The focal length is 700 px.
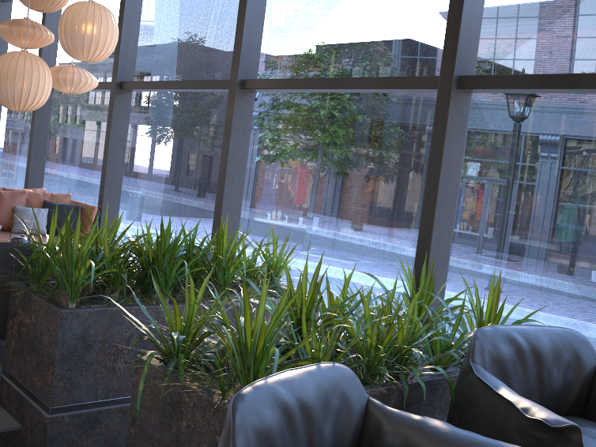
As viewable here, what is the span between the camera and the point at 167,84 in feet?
20.9

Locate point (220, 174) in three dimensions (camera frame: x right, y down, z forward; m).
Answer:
(-0.63, -0.40, 5.64)

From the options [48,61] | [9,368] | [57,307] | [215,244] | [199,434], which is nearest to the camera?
[199,434]

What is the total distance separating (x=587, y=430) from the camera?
9.80 feet

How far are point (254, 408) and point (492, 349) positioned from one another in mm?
1362

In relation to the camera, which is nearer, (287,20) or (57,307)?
(57,307)

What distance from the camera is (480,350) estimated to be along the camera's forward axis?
3.01 m

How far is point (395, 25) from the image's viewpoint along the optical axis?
181 inches

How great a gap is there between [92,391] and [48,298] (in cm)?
54

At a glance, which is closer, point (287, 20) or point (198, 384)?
point (198, 384)

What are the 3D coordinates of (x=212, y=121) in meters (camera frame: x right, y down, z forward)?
(-0.75, -0.90, 6.10)

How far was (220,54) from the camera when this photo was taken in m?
6.04

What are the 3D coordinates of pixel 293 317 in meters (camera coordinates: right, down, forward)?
(-0.02, 0.42, 3.19)

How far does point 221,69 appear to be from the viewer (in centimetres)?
602

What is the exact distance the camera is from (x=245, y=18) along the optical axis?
5.48m

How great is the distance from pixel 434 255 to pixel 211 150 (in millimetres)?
2705

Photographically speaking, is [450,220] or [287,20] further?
[287,20]

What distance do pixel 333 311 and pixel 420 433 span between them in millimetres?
962

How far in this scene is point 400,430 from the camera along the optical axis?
2.44 metres

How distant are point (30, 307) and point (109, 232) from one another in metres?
0.64

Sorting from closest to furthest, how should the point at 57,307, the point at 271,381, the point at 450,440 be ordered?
the point at 271,381, the point at 450,440, the point at 57,307

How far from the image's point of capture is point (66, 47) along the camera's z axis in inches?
211

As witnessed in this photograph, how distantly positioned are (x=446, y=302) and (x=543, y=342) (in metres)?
0.73
